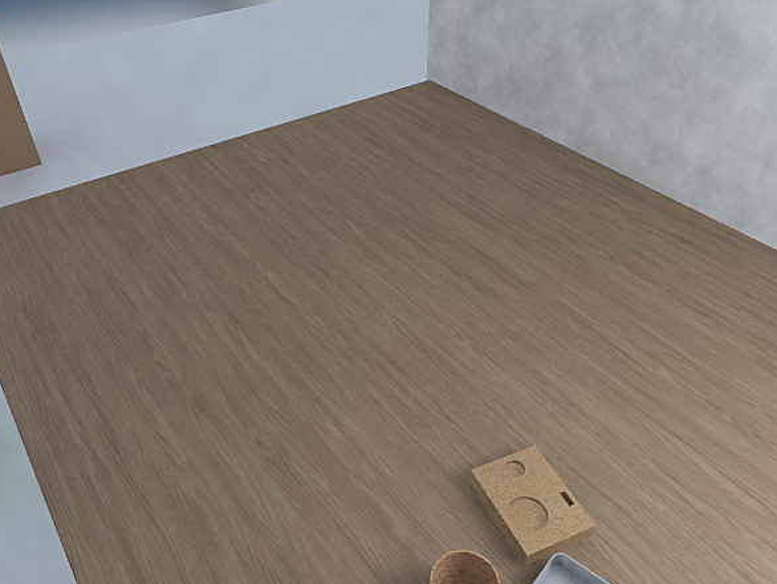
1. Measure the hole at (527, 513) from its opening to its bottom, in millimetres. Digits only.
5
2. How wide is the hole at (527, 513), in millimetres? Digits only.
42
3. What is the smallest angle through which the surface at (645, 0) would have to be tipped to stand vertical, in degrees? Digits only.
0
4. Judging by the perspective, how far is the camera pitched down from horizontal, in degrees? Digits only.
39
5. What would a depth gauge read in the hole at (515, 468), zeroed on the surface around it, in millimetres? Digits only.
5
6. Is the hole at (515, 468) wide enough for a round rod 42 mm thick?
Nope.
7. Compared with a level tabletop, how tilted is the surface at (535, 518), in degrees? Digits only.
0
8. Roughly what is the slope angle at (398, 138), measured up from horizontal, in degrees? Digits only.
0
